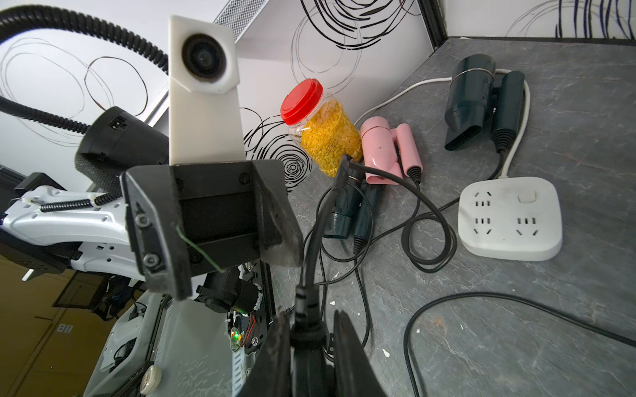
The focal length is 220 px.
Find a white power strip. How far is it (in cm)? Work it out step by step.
Pixel: (508, 222)
Endpoints: (510, 178), (510, 259)
Size in pixels = 259 - 178 = 81 px
Actual size ≈ 10.0 cm
Distance from the camera = focal length · actual size / size in pixels = 220 · 10.0 / 81 = 27.2 cm
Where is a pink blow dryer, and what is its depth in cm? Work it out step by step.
Pixel: (378, 135)
Endpoints: (361, 136), (419, 156)
Size in pixels = √((419 - 361)² + (156 - 136)²) = 61 px
Actual size ≈ 13.0 cm
Distance from the camera = focal length · actual size / size in pixels = 220 · 13.0 / 61 = 46.9 cm
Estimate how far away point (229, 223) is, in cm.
15.5
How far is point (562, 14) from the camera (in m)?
0.389
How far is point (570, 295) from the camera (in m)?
0.232
